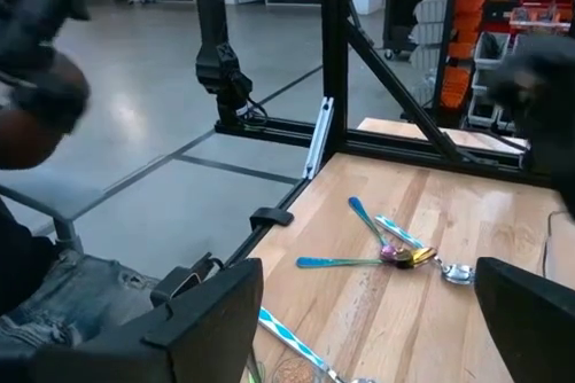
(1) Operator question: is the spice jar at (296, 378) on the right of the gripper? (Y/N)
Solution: N
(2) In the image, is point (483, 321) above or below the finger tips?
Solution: below
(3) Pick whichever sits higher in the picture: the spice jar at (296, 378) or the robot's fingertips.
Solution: the robot's fingertips
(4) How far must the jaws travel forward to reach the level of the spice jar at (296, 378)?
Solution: 13 cm
